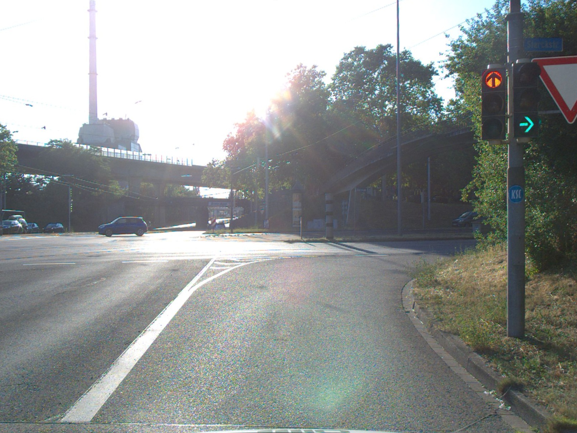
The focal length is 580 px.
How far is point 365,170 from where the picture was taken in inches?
2500

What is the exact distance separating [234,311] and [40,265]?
1022cm

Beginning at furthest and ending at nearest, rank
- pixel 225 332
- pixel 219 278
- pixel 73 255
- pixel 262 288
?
pixel 73 255, pixel 219 278, pixel 262 288, pixel 225 332

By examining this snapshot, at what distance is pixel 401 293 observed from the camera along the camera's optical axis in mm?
11803

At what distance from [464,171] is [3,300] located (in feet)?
242

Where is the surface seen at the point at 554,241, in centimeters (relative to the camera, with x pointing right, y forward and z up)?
(510, 1132, -46)

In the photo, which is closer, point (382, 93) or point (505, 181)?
point (505, 181)

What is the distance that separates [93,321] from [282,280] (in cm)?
599

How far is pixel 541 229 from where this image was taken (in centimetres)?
1016

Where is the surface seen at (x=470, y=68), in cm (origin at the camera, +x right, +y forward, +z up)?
(332, 1074, 258)

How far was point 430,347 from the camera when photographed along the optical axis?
23.1 feet

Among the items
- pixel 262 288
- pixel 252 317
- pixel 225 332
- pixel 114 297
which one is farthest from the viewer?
pixel 262 288

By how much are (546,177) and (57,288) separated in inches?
377

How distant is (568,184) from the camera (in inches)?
375

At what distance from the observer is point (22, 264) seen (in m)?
17.7

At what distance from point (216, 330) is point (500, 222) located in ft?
24.3

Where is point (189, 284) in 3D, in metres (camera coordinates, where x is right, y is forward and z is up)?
(-2.17, 12.66, -1.42)

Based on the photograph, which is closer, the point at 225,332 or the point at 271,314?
the point at 225,332

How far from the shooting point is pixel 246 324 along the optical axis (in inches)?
322

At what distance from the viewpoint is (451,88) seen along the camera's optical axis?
41.0 feet

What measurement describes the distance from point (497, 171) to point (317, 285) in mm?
4404

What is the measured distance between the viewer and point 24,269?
1618cm
